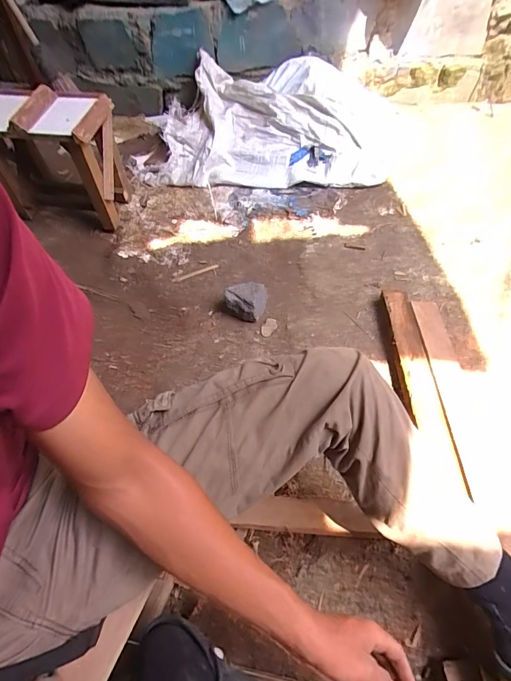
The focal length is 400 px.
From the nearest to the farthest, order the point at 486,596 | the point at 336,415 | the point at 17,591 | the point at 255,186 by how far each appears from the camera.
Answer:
the point at 17,591 → the point at 336,415 → the point at 486,596 → the point at 255,186

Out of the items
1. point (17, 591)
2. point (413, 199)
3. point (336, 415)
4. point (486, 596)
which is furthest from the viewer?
point (413, 199)

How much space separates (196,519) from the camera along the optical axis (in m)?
0.376

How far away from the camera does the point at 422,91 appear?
1510 millimetres

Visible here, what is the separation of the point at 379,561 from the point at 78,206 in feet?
4.156

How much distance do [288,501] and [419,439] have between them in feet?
0.923

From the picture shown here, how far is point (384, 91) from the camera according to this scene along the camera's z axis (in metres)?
1.500

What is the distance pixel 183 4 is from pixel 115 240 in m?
0.871

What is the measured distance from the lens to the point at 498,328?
0.997 metres

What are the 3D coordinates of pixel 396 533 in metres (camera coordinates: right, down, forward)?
(0.194, 0.265, 0.548)

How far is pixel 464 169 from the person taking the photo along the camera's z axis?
123.7 centimetres

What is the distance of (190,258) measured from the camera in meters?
1.159

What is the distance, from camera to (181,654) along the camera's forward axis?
496mm

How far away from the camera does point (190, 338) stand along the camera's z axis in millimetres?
1002

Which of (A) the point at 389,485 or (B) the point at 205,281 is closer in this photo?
(A) the point at 389,485

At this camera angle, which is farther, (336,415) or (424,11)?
(424,11)

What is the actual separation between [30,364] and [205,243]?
0.977 metres

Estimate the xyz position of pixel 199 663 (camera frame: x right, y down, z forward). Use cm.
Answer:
(-6.9, 39.8, 49.1)

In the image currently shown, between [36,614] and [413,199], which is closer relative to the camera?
[36,614]

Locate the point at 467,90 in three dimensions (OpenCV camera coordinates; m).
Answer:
(0.795, -0.939, 1.498)

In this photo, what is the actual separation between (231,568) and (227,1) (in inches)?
65.05

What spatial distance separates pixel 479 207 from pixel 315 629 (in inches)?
46.90

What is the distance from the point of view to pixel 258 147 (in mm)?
1334
